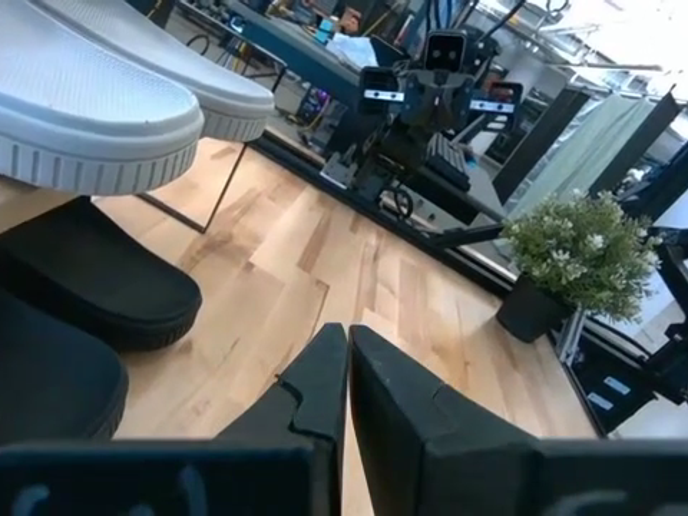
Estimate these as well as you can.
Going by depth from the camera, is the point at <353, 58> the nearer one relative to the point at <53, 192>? no
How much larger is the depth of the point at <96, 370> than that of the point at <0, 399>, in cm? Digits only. 3.6
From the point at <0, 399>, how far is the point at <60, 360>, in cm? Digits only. 2.9
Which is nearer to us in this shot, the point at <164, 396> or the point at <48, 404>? point at <48, 404>
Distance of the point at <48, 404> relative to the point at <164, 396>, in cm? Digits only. 8.6
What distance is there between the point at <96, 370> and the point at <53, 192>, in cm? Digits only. 9.4
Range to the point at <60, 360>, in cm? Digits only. 19.7
